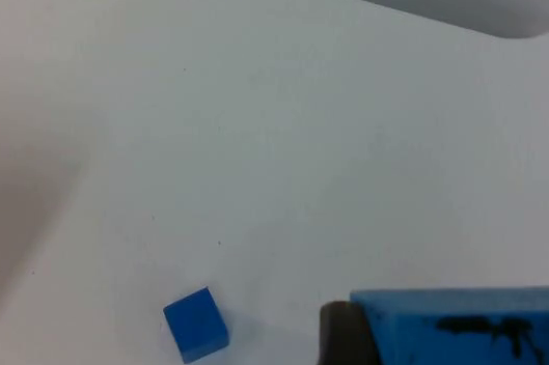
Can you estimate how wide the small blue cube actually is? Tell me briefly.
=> Looks like 3.0 cm.
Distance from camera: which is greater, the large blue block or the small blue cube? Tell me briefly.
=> The small blue cube is the farther one.
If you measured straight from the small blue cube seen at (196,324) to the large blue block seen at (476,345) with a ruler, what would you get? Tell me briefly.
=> Straight line: 29.2 cm.
